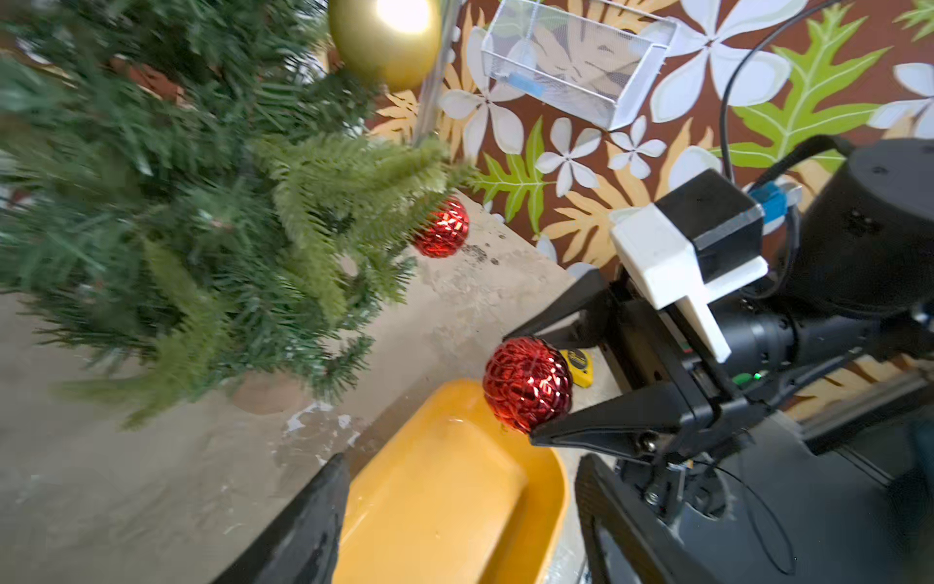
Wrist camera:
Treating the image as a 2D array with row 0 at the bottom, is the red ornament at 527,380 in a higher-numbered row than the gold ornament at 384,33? No
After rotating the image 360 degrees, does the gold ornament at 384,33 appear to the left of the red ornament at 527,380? Yes
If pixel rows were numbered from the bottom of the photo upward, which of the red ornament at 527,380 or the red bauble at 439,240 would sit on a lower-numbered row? The red ornament
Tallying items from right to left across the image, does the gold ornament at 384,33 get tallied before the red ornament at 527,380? No
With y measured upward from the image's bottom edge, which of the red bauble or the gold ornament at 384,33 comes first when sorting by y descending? The gold ornament
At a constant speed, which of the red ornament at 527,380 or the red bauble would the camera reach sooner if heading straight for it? The red ornament
